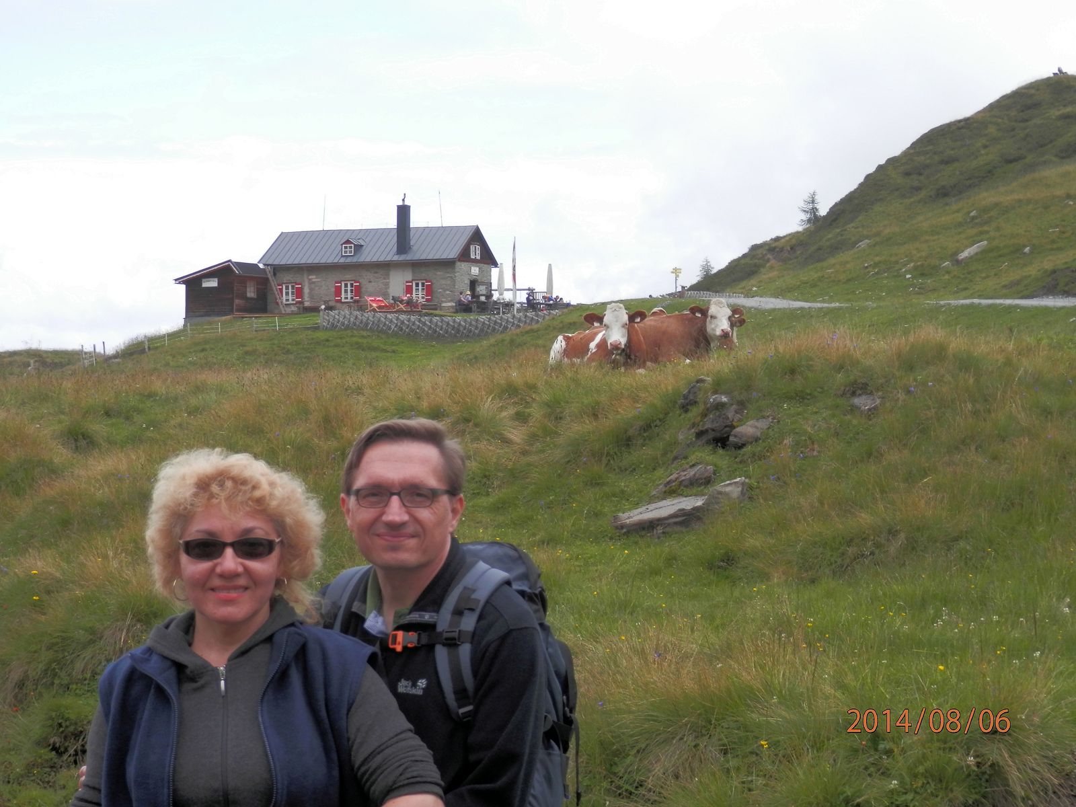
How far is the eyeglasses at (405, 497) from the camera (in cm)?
336.0
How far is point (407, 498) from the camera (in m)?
3.338
